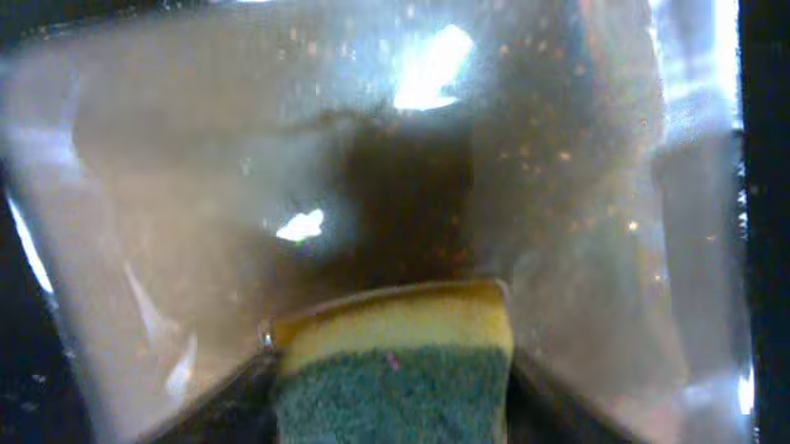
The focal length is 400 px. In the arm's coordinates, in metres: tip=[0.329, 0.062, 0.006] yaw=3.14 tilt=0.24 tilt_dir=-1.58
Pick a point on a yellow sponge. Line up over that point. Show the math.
Yellow sponge: at (395, 332)
Where the gripper would land: (390, 367)
Error right in the image ≈ 0.001 m
Error up in the image ≈ 0.015 m
Image right, in the arm's axes = (cos(yaw), sin(yaw)) = (cos(3.14), sin(3.14)) = (-1.000, 0.002)
Image up, in the arm's axes = (-sin(yaw), cos(yaw)) = (-0.002, -1.000)
Move = error right × image right + error up × image up = 0.001 × (-1.000, 0.002) + 0.015 × (-0.002, -1.000) = (-0.001, -0.015) m
New position = tip + move = (0.329, 0.062) + (-0.001, -0.015) = (0.328, 0.047) m
Distance to move = √((-0.001)² + (-0.015)²) = 0.015 m
Lined up before moving (within 0.02 m)? 0.015 < 0.02, so yes
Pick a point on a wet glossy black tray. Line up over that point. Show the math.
Wet glossy black tray: at (185, 185)
Where the gripper would land: (390, 367)
Error right in the image ≈ -0.051 m
Error up in the image ≈ 0.042 m
Image right, in the arm's axes = (cos(yaw), sin(yaw)) = (cos(3.14), sin(3.14)) = (-1.000, 0.002)
Image up, in the arm's axes = (-sin(yaw), cos(yaw)) = (-0.002, -1.000)
Move = error right × image right + error up × image up = -0.051 × (-1.000, 0.002) + 0.042 × (-0.002, -1.000) = (0.051, -0.042) m
New position = tip + move = (0.329, 0.062) + (0.051, -0.042) = (0.380, 0.020) m
Distance to move = √(0.051² + (-0.042)²) = 0.066 m
Lined up before moving (within 0.02 m)? 0.066 ≥ 0.02, so no
